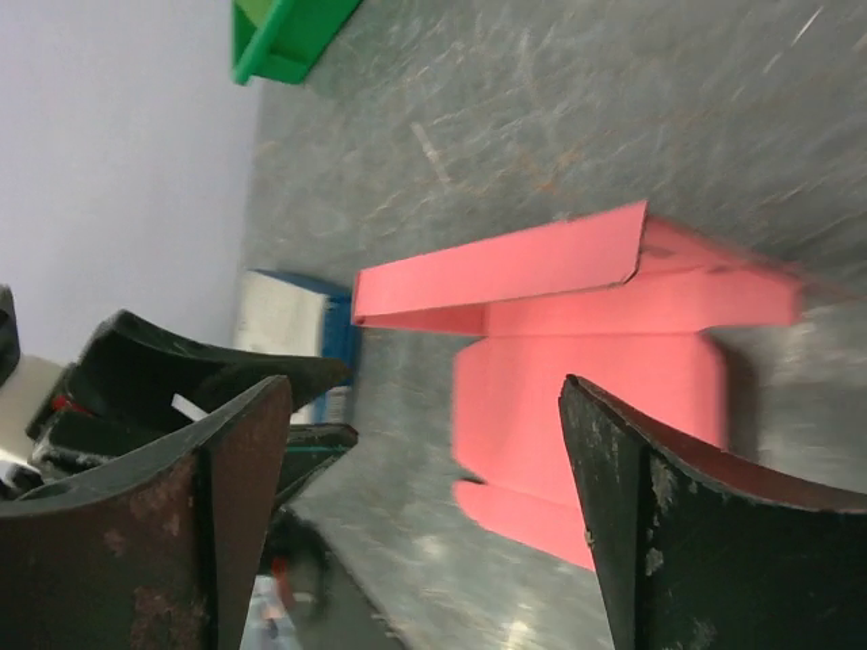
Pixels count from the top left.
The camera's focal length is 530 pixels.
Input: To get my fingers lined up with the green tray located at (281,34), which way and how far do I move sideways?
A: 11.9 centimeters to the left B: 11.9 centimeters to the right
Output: A
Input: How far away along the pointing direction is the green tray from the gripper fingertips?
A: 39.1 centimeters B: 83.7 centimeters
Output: A
